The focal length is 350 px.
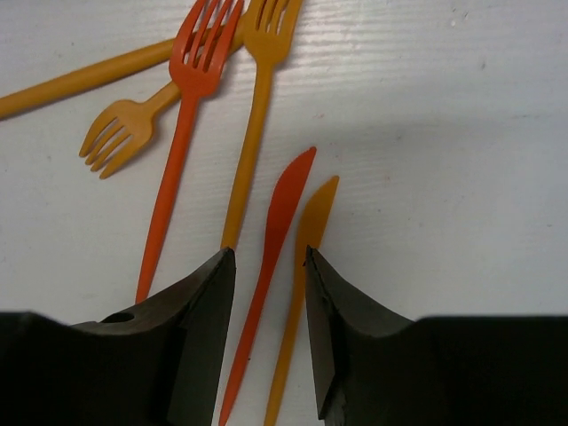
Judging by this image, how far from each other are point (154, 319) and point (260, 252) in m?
0.120

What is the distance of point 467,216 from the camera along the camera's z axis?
0.181 m

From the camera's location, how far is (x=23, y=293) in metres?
0.209

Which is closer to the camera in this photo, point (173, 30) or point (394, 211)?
point (173, 30)

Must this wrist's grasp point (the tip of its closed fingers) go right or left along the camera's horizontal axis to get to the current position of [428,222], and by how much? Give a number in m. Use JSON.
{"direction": "right", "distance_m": 0.082}

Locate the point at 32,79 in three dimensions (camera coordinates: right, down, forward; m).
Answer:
(-0.123, -0.068, 0.168)

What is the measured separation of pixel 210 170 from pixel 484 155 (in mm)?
137

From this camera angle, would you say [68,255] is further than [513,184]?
Yes

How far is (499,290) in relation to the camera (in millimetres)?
194

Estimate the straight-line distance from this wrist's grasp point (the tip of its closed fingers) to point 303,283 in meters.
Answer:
0.055

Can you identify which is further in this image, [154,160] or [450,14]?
[154,160]

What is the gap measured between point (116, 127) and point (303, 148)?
0.089 metres

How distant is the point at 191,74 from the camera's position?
0.153 m

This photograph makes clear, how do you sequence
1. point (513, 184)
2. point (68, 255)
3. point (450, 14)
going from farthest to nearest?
point (68, 255), point (513, 184), point (450, 14)

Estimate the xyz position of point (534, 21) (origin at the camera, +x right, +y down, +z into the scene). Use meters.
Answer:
(0.110, -0.087, 0.152)

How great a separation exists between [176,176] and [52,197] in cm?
7.3

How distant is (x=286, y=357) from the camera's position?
0.701ft

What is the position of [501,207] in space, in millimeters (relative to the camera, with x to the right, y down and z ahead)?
(113, -6, 179)

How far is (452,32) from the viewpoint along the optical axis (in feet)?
0.506

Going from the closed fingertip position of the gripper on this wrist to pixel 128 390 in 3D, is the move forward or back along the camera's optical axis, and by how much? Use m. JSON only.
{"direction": "back", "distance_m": 0.093}

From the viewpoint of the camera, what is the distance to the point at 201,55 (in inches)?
5.93

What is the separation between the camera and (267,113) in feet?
0.554

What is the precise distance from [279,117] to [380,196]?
2.57 inches

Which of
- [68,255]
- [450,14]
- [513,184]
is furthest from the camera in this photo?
[68,255]

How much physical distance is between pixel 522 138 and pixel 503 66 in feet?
0.117

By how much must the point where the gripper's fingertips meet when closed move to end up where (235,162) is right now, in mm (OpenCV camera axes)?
(-19, -45, 28)

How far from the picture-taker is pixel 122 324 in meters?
0.069
